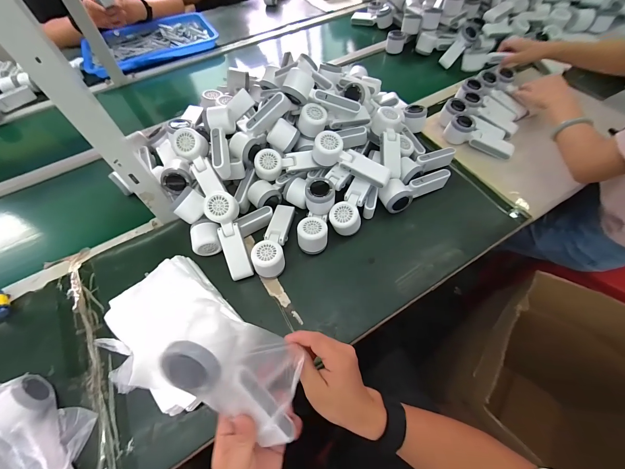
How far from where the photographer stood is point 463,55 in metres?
0.837

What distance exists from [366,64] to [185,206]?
882 millimetres

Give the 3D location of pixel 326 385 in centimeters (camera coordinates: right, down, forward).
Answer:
(1.6, 17.1, 30.8)

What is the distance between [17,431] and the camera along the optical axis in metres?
0.370

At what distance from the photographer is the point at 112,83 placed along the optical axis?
921 millimetres

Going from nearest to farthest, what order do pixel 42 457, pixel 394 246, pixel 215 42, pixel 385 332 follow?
pixel 42 457
pixel 394 246
pixel 385 332
pixel 215 42

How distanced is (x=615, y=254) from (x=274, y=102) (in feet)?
2.800

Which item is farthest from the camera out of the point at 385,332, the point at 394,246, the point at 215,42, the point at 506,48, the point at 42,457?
the point at 215,42

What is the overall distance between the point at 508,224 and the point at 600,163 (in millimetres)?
186

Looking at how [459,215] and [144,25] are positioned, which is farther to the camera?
[144,25]

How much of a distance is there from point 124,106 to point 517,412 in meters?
1.721

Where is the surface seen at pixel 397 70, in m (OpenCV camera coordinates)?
(0.322, -0.619, 1.027)

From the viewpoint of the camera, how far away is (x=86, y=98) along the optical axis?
0.379 m

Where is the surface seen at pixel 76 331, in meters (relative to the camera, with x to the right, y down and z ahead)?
(-0.418, 0.172, 0.481)

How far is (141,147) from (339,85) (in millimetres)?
526

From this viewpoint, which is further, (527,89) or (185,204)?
(527,89)

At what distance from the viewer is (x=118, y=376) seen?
421 millimetres

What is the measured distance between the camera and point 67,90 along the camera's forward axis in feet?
1.155

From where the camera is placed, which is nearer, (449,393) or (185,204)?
(185,204)

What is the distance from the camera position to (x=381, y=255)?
54.2 centimetres

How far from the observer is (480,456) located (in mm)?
315

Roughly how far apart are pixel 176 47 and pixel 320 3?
2.419 feet

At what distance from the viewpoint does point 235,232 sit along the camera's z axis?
1.667 feet
